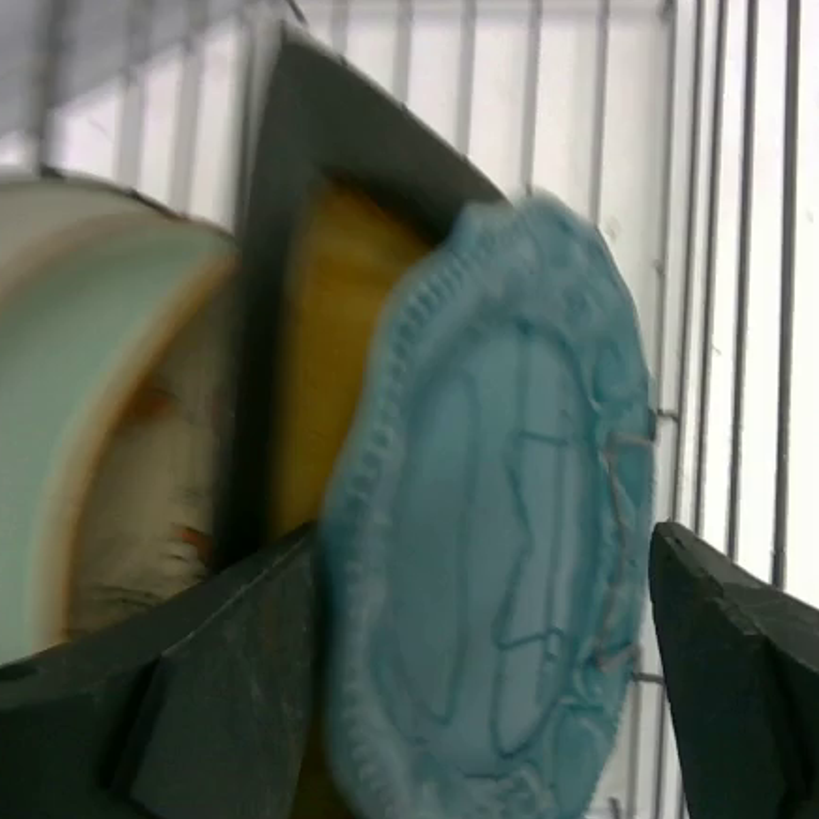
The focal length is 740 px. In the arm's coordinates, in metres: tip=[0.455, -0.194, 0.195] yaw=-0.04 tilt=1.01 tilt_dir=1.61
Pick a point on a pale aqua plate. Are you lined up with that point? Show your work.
Pale aqua plate: pixel (14, 423)
Spot straight below the gripper: (557, 541)
Gap right in the picture ≈ -0.113 m
Gap up in the picture ≈ 0.026 m
Picture right, in the arm's axes = (cos(yaw), sin(yaw)) = (cos(-0.04), sin(-0.04)) = (0.999, -0.040)
Picture up, in the arm's axes = (-sin(yaw), cos(yaw)) = (0.040, 0.999)
Move = gap right · picture right + gap up · picture up = -0.113 · (0.999, -0.040) + 0.026 · (0.040, 0.999) = (-0.112, 0.030) m
Target = tip + move = (0.455, -0.194) + (-0.112, 0.030) = (0.343, -0.164) m
Length of the move = √((-0.112)² + 0.030²) = 0.116 m
Lined up (within 0.02 m)? 0.116 ≥ 0.02, so no
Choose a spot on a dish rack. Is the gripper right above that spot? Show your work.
Dish rack: pixel (639, 108)
Spot straight below the gripper: (557, 541)
Gap right in the picture ≈ 0.040 m
Gap up in the picture ≈ 0.197 m
Picture right, in the arm's axes = (cos(yaw), sin(yaw)) = (cos(-0.04), sin(-0.04)) = (0.999, -0.040)
Picture up, in the arm's axes = (-sin(yaw), cos(yaw)) = (0.040, 0.999)
Move = gap right · picture right + gap up · picture up = 0.040 · (0.999, -0.040) + 0.197 · (0.040, 0.999) = (0.048, 0.195) m
Target = tip + move = (0.455, -0.194) + (0.048, 0.195) = (0.503, 0.001) m
Length of the move = √(0.048² + 0.195²) = 0.201 m
Lined up (within 0.02 m)? 0.201 ≥ 0.02, so no
